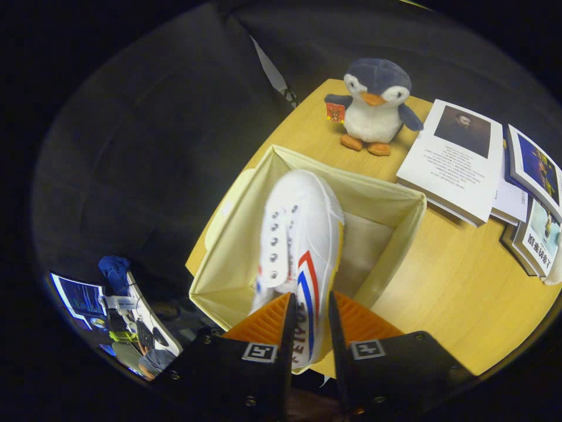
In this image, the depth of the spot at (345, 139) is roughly 37 cm.
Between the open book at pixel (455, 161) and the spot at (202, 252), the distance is 61 cm.
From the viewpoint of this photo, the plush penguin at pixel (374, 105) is 23 cm away.
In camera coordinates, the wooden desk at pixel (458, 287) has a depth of 21 cm.
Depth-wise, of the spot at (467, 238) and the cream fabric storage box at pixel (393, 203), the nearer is the cream fabric storage box at pixel (393, 203).
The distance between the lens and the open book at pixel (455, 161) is 21 cm.
